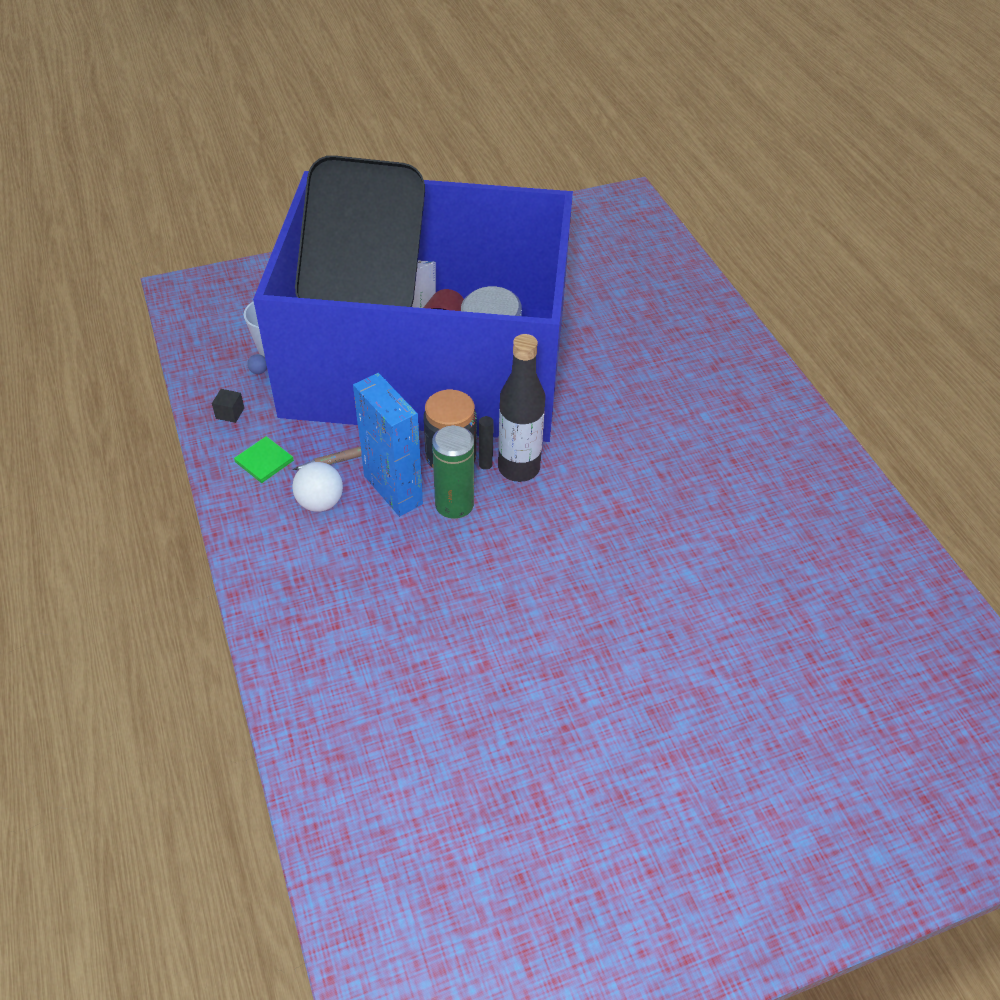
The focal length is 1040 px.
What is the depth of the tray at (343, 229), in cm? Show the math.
Actual size ≈ 16.3 cm
Edge pixels: (302, 225), (419, 237)
Apparent size = √((419 - 302)² + (237 - 225)²) = 118 px
Distance = focal length · actual size / apparent size = 1040 · 16.3 / 118 = 143.7 cm
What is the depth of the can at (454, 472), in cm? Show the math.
Actual size ≈ 5.0 cm
Edge pixels: (434, 472), (473, 472)
Apparent size = 473 - 434 = 39 px
Distance = focal length · actual size / apparent size = 1040 · 5.0 / 39 = 133.3 cm
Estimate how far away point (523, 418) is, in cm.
135.8
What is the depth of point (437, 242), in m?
1.610
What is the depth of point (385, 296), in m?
1.438
